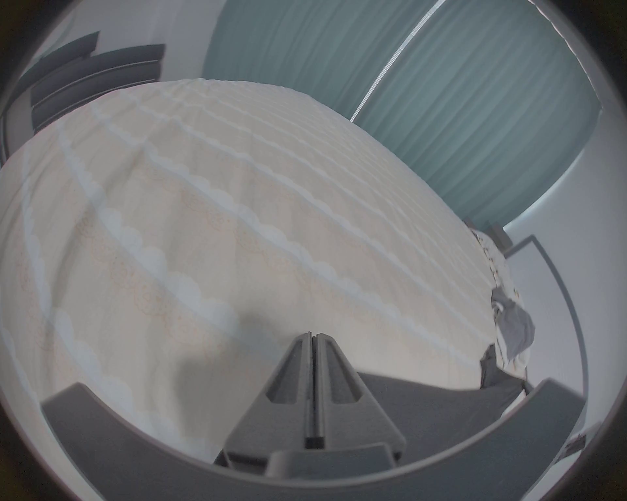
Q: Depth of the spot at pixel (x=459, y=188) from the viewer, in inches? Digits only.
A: 44.1
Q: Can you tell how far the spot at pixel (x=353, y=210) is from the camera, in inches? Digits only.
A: 9.1
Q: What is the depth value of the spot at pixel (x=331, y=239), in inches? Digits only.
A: 7.0
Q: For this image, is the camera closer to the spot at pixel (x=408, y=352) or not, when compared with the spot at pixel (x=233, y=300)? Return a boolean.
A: false
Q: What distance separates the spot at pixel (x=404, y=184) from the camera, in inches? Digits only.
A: 19.5
